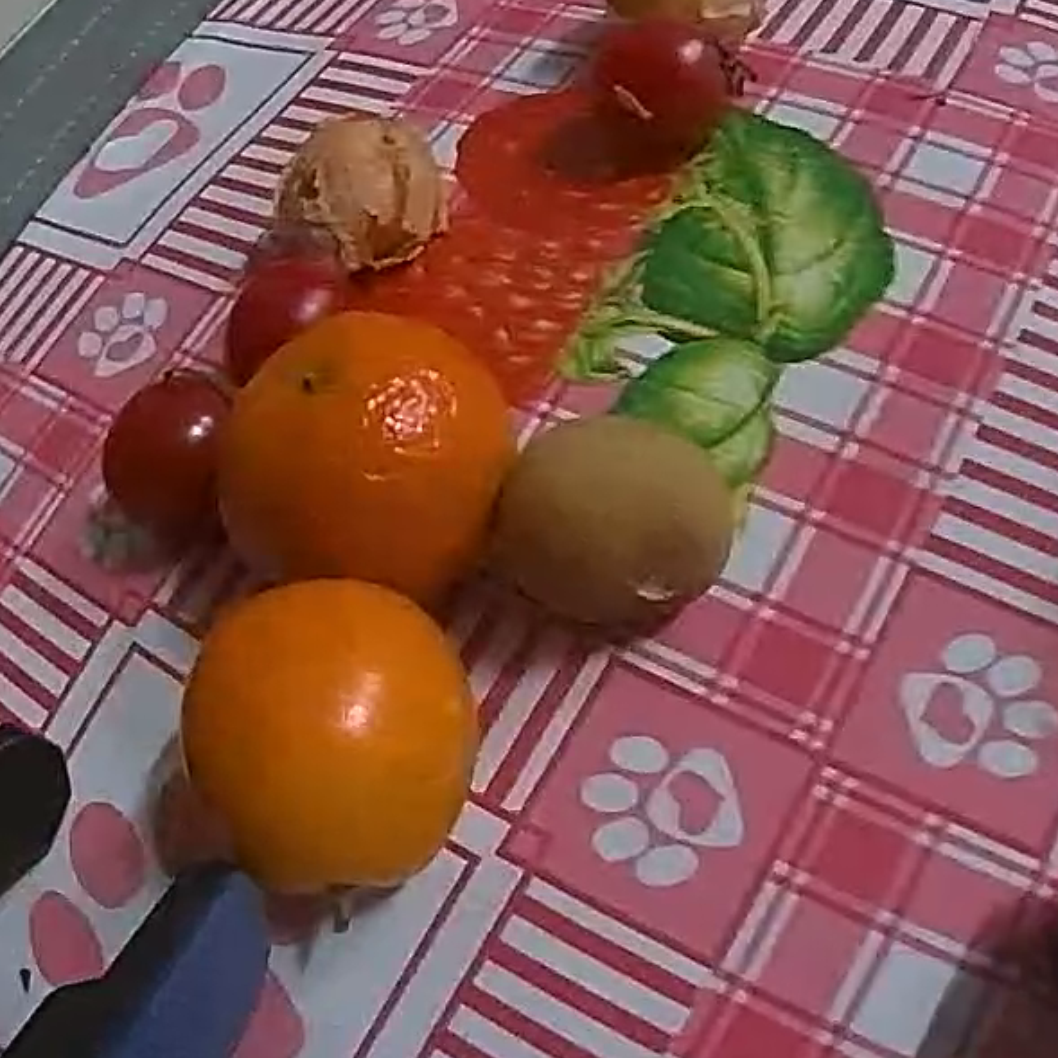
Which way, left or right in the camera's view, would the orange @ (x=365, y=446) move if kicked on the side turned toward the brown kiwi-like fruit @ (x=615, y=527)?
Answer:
left
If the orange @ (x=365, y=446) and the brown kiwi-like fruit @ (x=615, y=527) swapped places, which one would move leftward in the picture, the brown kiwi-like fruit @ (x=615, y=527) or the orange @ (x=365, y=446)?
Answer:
the brown kiwi-like fruit
